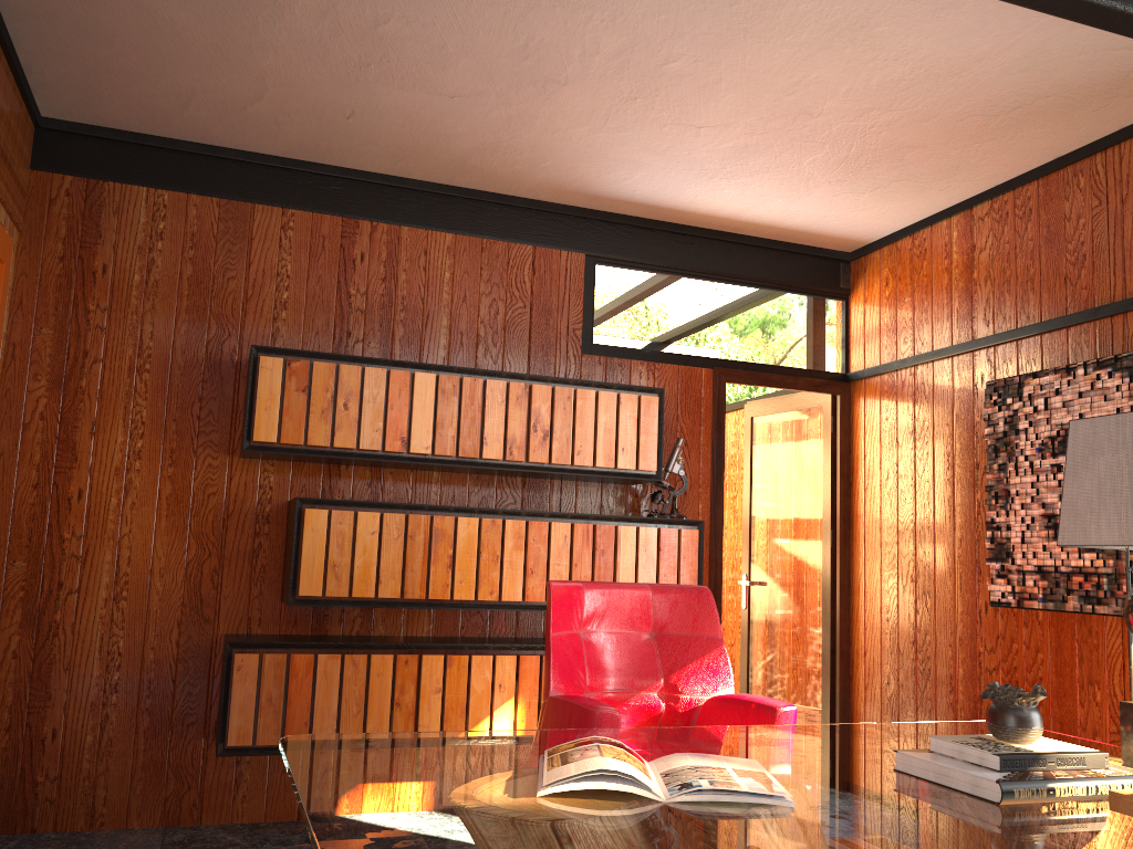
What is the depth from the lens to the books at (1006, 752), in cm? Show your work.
Opposite edges: (930, 750), (1108, 757)
True size parallel to the image plane ≈ 34.3 cm
Size in the image = √((1108 − 930)² + (757 − 750)²) = 178 px
Focal length ≈ 980 px
Distance from the camera = focal length × true size ÷ size in the image = 980 × 34.3 ÷ 178 = 188.8 cm
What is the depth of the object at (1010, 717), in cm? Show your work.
Opposite edges: (981, 695), (1046, 695)
True size parallel to the image plane ≈ 12.6 cm
Size in the image = 1046 − 981 = 65 px
Distance from the camera = focal length × true size ÷ size in the image = 980 × 12.6 ÷ 65 = 190.0 cm
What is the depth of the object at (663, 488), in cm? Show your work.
Opposite edges: (678, 437), (666, 516)
True size parallel to the image plane ≈ 34.4 cm
Size in the image = √((678 − 666)² + (516 − 437)²) = 80 px
Distance from the camera = focal length × true size ÷ size in the image = 980 × 34.4 ÷ 80 = 421.4 cm
